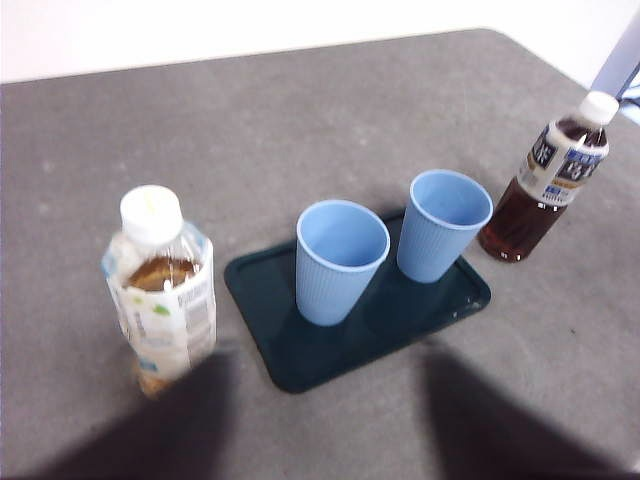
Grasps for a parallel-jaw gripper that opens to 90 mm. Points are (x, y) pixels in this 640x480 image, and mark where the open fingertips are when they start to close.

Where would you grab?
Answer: [[292, 237], [386, 263]]

